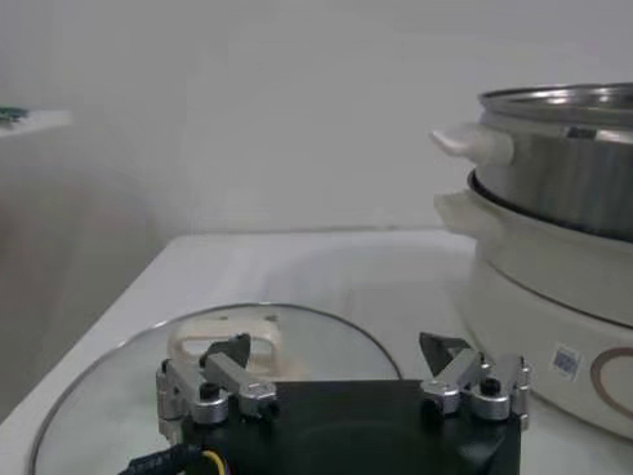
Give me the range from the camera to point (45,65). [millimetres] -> The camera is 616 mm from point (45,65).
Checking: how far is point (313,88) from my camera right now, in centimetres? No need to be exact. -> Approximately 61 cm.
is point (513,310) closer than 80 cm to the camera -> yes
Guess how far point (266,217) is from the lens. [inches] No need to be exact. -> That's 27 in.
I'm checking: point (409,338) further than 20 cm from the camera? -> yes
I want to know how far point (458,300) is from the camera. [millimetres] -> Somewhere near 477 mm.
